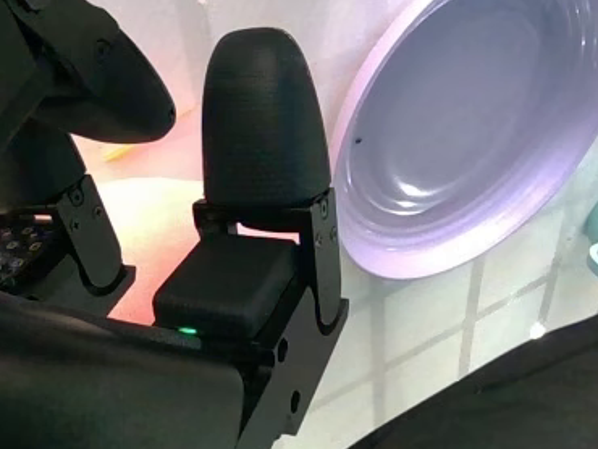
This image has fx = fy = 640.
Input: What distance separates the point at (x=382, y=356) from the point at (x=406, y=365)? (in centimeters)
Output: Roughly 3.6 cm.
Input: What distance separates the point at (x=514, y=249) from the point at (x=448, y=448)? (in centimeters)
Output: Roughly 44.7 cm.
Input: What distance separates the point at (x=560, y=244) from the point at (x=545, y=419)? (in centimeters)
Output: Roughly 44.2 cm.
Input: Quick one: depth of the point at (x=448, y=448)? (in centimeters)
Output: Roughly 82.8 cm.
